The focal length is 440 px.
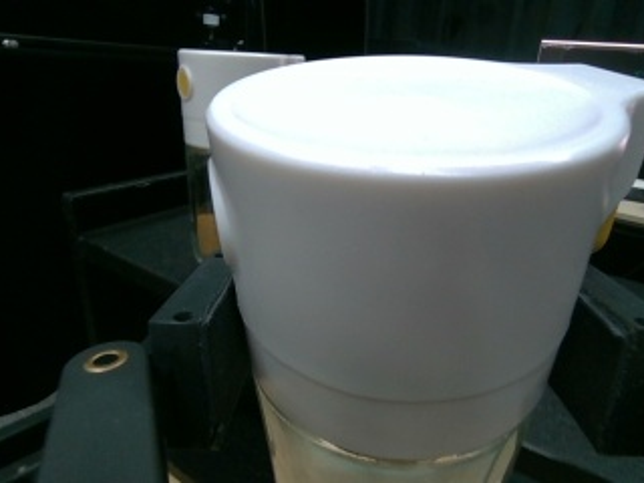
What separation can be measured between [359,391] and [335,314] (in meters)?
0.01

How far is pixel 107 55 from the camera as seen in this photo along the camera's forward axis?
1.01 meters

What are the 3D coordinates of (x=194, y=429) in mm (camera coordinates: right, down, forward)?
(-21, 31, 74)

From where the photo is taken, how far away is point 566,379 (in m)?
0.08

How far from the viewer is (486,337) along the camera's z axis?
0.06 metres

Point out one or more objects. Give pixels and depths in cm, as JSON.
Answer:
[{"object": "lid", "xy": [409, 202], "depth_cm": 4.9}]

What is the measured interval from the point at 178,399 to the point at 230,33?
1.33 m

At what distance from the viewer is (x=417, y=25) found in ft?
8.50

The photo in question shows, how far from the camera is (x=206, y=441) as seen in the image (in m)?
0.07

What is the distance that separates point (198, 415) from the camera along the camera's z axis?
7.3 centimetres

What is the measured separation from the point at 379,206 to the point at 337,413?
0.04 metres

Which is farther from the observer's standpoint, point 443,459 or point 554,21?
point 554,21

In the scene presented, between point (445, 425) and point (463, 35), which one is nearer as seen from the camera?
point (445, 425)

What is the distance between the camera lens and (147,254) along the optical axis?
0.30 m

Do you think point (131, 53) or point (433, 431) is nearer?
point (433, 431)

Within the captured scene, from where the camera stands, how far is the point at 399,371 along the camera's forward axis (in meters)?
0.06

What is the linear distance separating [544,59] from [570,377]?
2.36 m

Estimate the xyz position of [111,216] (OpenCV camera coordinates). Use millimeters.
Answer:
(-167, -20, 360)
